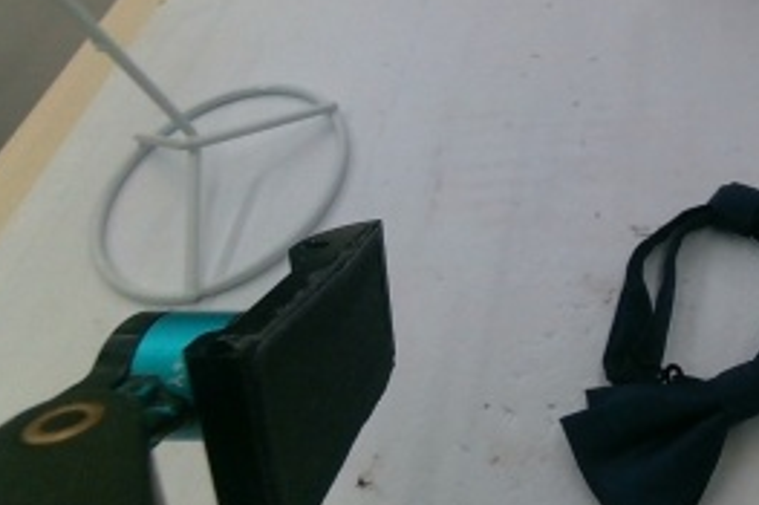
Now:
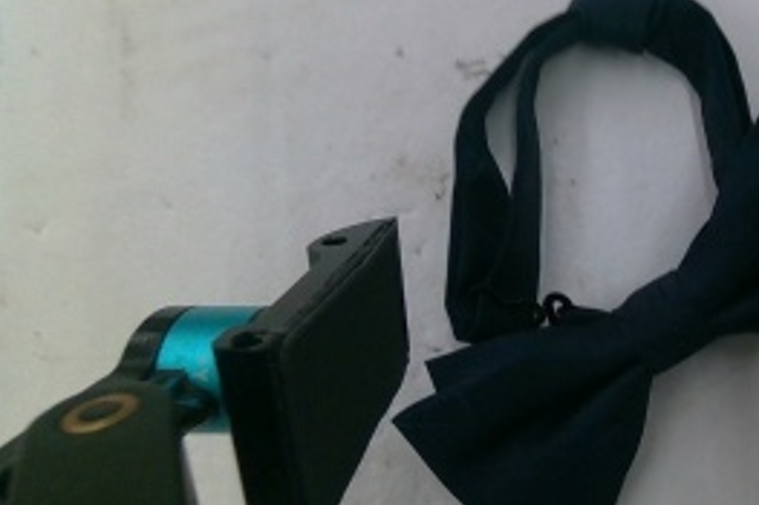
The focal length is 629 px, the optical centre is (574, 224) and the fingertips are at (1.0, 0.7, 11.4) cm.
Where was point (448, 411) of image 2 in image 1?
[595, 421]
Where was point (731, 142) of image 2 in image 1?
out of view
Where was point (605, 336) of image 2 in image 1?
[701, 390]
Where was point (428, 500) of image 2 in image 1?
[564, 489]
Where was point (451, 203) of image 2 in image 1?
[616, 306]
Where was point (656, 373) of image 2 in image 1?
[733, 423]
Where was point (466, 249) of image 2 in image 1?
[622, 328]
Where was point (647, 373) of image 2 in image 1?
[727, 420]
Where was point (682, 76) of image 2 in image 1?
out of view
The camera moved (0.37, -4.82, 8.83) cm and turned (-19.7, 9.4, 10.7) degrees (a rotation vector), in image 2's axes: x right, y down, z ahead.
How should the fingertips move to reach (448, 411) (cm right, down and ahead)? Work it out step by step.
In image 1: (595, 421)
Lens distortion: small
With the camera's turn undone = (595, 421) rotated by (19.7, -9.4, -10.7) degrees = (507, 202)
Disparity in y = 202 - 411 = -209 px
Pixels from centre = 202 - 224 = -22 px
Depth = (focal length · move down - pixels from centre · move ahead) / disparity = (629 · (-4.82) - (-22) · 8.83) / (-209) = (-3031.78 - (-194.26)) / (-209) = -2837.52 / (-209) = 13.6 cm
Right of the camera = (x - centre x) · depth / focal length = (448 - 574) · 13.6 / 629 = -2.7 cm
Down from the camera = (y - centre y) · depth / focal length = (411 - 224) · 13.6 / 629 = 4.0 cm
Offset = (right, down, depth) - fingertips = (-2.7, 4.0, 13.6) - (1.0, 0.7, 11.4) = (-3.7, 3.3, 2.2) cm
Would the fingertips close on that exact spot? no
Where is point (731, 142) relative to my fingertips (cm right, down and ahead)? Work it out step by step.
In image 1: out of view, so can't triangulate
Estimated depth ≈ 15.3 cm
Right of the camera = (x - centre x) · depth / focal length = (731 - 574) · 15.3 / 629 = 3.8 cm
Down from the camera = (y - centre y) · depth / focal length = (142 - 224) · 15.3 / 629 = -2.0 cm
Offset = (right, down, depth) - fingertips = (3.8, -2.0, 15.3) - (1.0, 0.7, 11.4) = (2.8, -2.7, 3.9) cm
Would the fingertips close on that exact spot? no
